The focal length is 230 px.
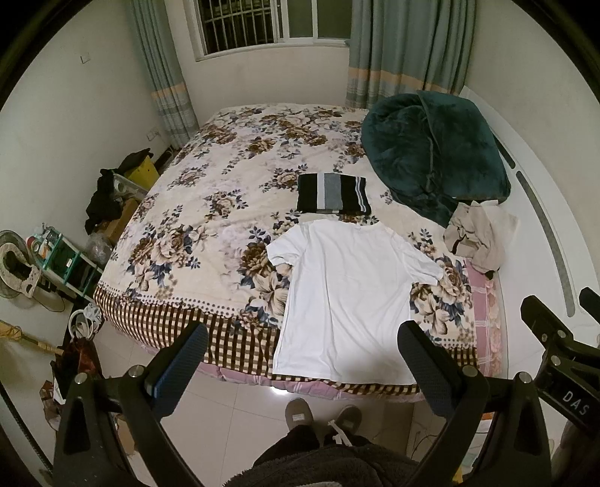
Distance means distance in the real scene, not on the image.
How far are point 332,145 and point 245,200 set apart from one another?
1.853 ft

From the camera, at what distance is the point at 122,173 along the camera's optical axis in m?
1.283

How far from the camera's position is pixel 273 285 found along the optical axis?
0.761 m

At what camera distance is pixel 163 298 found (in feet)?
2.392

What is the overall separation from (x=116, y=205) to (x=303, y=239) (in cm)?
144.1

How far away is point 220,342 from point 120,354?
3.919 feet

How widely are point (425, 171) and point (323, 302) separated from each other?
728 mm

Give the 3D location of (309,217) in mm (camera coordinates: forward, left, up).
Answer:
(892, -30, 151)

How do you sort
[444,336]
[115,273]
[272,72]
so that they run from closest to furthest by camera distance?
[444,336], [115,273], [272,72]

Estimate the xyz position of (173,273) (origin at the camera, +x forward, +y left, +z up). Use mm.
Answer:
(779, 493, -67)

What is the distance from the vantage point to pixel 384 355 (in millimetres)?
632

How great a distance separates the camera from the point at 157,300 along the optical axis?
72.3 cm

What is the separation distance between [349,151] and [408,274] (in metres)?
0.707

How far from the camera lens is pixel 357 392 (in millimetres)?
604

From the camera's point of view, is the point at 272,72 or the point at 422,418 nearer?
the point at 422,418

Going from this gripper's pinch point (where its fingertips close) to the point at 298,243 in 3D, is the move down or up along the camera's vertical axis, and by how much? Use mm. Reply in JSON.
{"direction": "up", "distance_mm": 78}

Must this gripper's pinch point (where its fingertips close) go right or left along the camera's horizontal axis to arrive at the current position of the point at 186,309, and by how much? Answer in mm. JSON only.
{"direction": "left", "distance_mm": 403}

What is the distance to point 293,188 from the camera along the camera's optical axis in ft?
3.170

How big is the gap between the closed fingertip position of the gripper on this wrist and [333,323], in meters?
0.598

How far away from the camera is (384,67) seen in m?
1.108

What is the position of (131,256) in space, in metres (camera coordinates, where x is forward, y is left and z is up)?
(0.827, 0.774, -0.003)

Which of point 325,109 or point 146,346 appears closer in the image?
point 146,346

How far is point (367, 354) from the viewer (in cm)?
63.8

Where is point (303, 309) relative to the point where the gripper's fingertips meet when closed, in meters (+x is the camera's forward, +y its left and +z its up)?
(0.587, -0.004, -0.138)

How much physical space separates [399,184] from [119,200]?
1831mm

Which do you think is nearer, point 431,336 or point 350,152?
point 431,336

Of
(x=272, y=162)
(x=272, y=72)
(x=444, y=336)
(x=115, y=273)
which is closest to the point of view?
(x=444, y=336)
